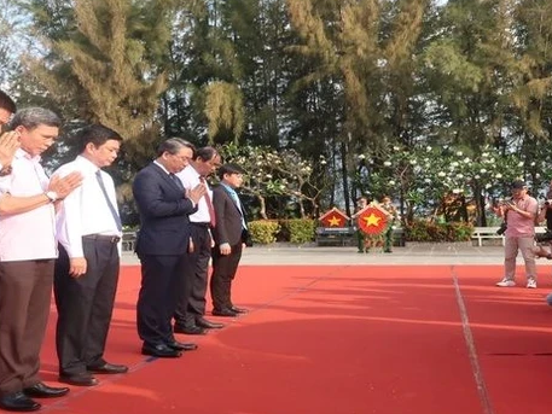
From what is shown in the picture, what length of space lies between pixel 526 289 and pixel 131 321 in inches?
193

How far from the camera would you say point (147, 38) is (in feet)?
83.3

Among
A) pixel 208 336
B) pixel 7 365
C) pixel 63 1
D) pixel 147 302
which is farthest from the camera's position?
pixel 63 1

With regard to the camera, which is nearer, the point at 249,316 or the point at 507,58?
the point at 249,316

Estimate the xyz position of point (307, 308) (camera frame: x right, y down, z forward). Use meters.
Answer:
(0.31, 1.00, 7.51)

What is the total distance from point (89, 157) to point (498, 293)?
5809mm

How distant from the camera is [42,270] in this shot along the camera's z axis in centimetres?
362

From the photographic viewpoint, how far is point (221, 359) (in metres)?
4.93

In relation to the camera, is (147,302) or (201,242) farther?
(201,242)

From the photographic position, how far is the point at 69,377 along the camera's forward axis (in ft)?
13.6

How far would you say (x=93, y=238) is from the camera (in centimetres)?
420

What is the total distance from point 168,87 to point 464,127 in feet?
32.3

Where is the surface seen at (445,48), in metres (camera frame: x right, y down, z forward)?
(4.95, -4.64, 22.44)

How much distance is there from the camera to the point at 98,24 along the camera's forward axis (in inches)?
943

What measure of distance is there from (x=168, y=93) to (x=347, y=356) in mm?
23027

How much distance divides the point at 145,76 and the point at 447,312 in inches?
775

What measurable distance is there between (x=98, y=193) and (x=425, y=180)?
746 inches

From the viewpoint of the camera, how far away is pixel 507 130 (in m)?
24.5

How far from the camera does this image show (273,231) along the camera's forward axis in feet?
74.0

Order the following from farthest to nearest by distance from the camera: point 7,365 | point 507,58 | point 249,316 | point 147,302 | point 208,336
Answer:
point 507,58
point 249,316
point 208,336
point 147,302
point 7,365

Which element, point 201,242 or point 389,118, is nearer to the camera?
point 201,242

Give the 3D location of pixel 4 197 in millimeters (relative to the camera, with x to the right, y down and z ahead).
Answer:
(-1246, -44, 3419)

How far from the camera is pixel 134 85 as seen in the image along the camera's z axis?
79.5ft
